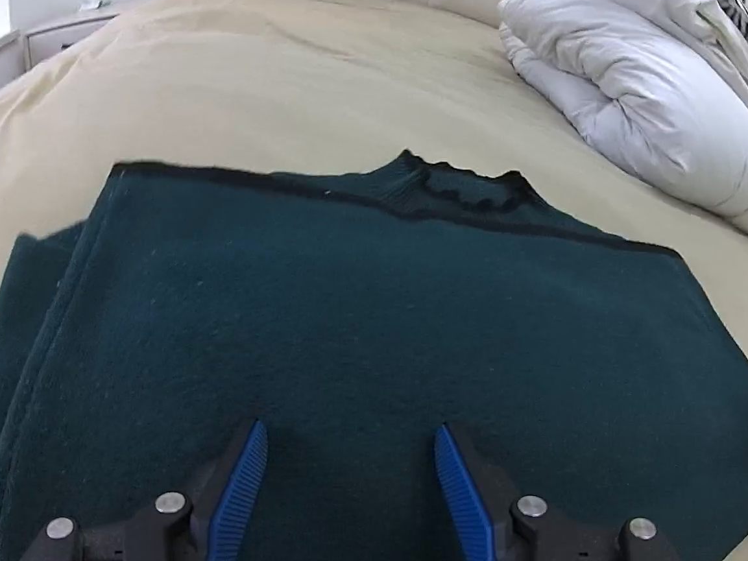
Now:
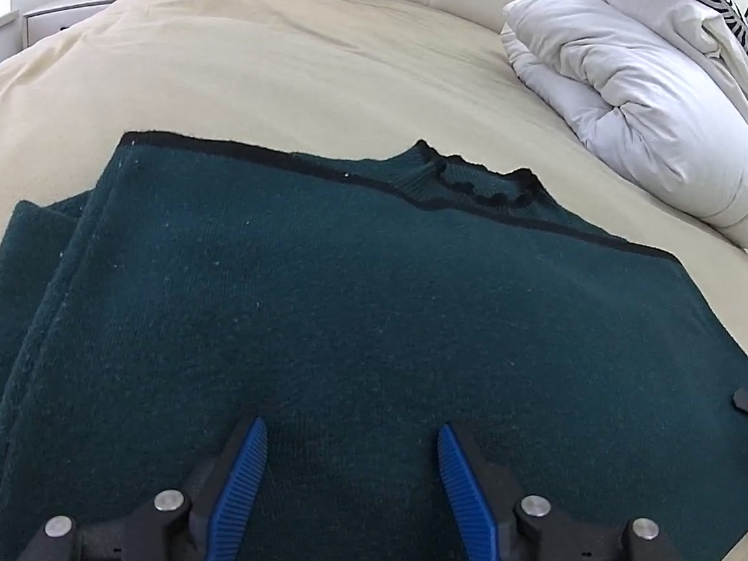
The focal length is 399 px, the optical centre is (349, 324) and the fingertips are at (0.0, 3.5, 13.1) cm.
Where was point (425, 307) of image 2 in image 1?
[401, 315]
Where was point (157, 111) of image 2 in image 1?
[148, 137]
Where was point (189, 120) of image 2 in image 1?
[179, 144]
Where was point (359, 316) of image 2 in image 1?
[336, 325]
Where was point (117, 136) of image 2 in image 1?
[108, 167]
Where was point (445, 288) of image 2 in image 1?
[422, 297]
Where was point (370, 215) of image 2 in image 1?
[351, 229]
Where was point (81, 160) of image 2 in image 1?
[76, 190]
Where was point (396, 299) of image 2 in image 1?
[372, 309]
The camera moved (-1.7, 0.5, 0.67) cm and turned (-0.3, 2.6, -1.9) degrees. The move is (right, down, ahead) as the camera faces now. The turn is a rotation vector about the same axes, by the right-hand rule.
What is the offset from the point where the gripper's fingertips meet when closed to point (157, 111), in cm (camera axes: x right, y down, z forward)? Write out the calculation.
Match in image 1: (148, 137)
Lens distortion: significant, but it mostly cancels in the depth
With the camera's turn undone = (148, 137) rotated by (0.3, -2.6, 1.9) degrees = (131, 123)
Shift in x = 131 - 157 = -26 px
Pixels from centre = 131 - 349 = -218 px
Depth = (focal length * move right - pixels from centre * move ahead) / shift = (399 * (-1.7) - (-218) * 0.67) / (-26) = (-678.3 - (-146.06)) / (-26) = -532.24 / (-26) = 20.5 cm
Right of the camera ~ -12.1 cm
Down from the camera ~ -13.5 cm
From the fingertips = (right, down, depth) - fingertips = (-12.1, -13.5, 20.5) - (0.0, 3.5, 13.1) = (-12.1, -17.0, 7.4) cm
Is that point where the fingertips would close? no
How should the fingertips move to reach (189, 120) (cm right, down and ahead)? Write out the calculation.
Match in image 1: (179, 144)
Lens distortion: significant, but it mostly cancels in the depth
With the camera's turn undone = (179, 144) rotated by (0.3, -2.6, 1.9) degrees = (163, 132)
Shift in x = 163 - 189 = -26 px
Pixels from centre = 163 - 349 = -186 px
Depth = (focal length * move right - pixels from centre * move ahead) / shift = (399 * (-1.7) - (-186) * 0.67) / (-26) = (-678.3 - (-124.62)) / (-26) = -553.68 / (-26) = 21.3 cm
Right of the camera ~ -10.0 cm
Down from the camera ~ -12.8 cm
From the fingertips = (right, down, depth) - fingertips = (-10.0, -12.8, 21.3) - (0.0, 3.5, 13.1) = (-10.0, -16.3, 8.2) cm
Is that point where the fingertips would close? no
